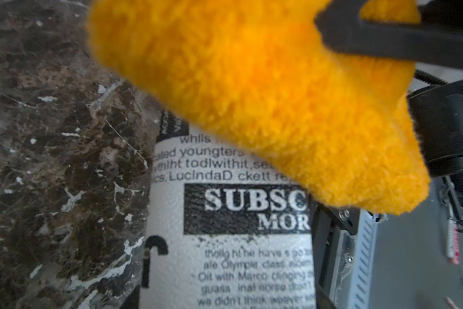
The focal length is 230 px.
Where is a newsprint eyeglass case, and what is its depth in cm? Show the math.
Position in the image: (229, 281)
Endpoints: (144, 242), (312, 256)
Apparent size = √((312 − 144)² + (256 − 242)²) = 169 px
Physical size ≈ 5.6 cm
Distance from the camera = focal length × physical size / apparent size = 230 × 5.6 / 169 = 7.6 cm
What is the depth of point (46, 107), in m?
0.158
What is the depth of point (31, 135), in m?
0.149
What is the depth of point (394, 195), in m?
0.088
